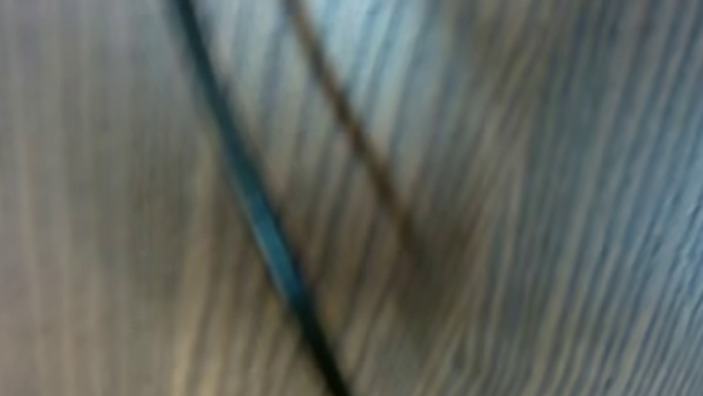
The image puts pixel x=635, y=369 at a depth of 14.4 centimeters.
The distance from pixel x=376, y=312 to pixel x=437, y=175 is 3.9 centimeters.
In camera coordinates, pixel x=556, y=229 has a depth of 13.7 centimeters.
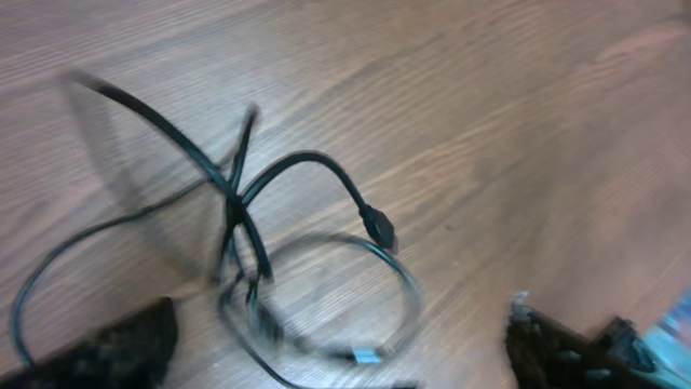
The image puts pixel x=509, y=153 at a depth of 46.5 centimeters.
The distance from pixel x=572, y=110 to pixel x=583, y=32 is 12.3 centimeters.
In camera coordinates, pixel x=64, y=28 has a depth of 29.8 centimeters.
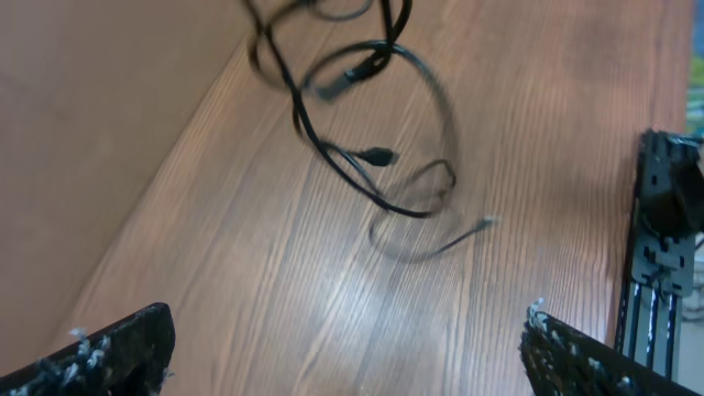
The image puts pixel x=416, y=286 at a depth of 51.0 centimeters.
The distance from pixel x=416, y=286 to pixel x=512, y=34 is 50.7 centimeters.
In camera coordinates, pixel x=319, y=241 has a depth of 55.1 centimeters.
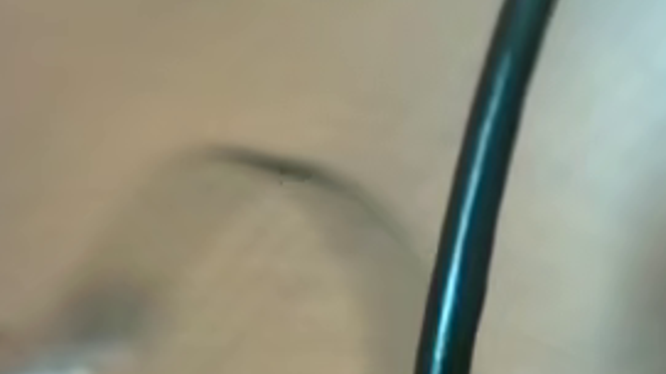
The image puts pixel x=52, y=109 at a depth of 36.4 centimeters.
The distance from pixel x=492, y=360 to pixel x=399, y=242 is 4.9 centimeters.
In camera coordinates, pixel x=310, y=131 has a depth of 28.7 centimeters.
